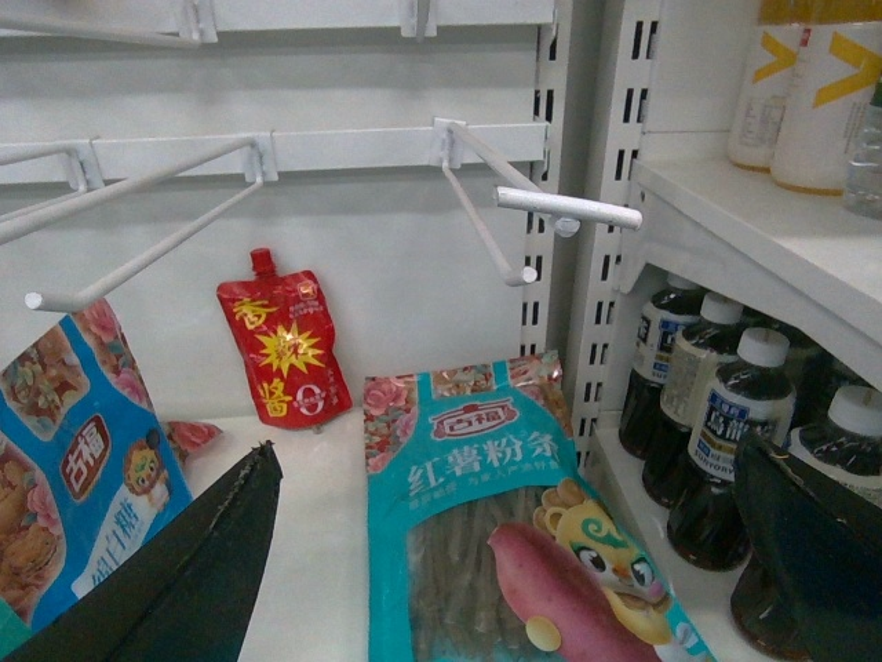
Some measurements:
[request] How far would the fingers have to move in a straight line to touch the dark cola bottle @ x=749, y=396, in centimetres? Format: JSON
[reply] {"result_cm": 34}
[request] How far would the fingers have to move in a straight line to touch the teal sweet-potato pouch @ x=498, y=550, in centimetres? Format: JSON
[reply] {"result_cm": 28}
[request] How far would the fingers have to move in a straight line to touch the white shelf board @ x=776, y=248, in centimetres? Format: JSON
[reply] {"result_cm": 27}
